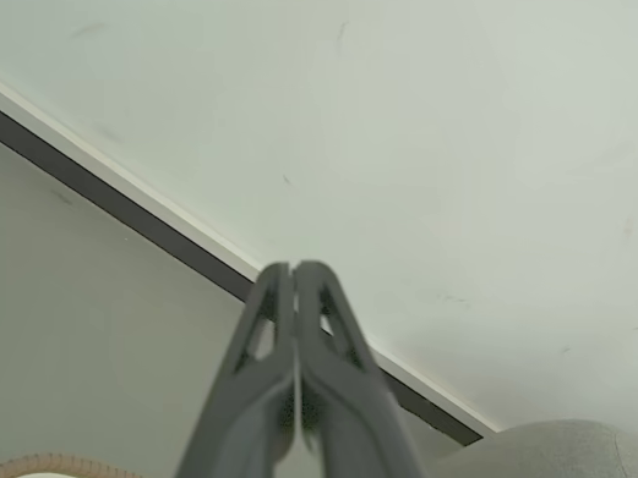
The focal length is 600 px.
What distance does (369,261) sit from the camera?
2.452 ft

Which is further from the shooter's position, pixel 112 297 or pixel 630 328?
pixel 630 328

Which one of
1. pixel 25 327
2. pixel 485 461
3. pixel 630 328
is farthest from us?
pixel 630 328

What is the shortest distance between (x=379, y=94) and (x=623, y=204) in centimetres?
31.0

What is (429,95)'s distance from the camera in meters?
0.60

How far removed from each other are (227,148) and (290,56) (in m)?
0.13

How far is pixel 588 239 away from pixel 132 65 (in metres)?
0.55

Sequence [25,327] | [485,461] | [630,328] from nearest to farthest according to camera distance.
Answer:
[25,327]
[485,461]
[630,328]

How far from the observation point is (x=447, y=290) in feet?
2.56

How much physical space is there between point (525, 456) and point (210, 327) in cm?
36.3

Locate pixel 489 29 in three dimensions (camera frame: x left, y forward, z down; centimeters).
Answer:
(-15.6, 55.6, -19.5)

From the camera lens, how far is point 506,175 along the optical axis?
663 mm

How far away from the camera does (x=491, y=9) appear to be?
542mm

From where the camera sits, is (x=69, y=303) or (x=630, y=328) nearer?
(x=69, y=303)

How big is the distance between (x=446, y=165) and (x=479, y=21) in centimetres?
16.1

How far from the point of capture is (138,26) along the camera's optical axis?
0.55 metres

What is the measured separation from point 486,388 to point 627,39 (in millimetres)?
533

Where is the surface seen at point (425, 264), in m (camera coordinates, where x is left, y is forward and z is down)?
(-0.126, 0.751, 0.030)

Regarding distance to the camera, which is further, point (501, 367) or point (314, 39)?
point (501, 367)

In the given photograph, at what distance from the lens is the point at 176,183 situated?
67.5 cm

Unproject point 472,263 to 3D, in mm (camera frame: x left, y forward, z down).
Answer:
(-181, 747, 28)

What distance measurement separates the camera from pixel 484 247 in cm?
73.1

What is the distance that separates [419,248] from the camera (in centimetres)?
73.5
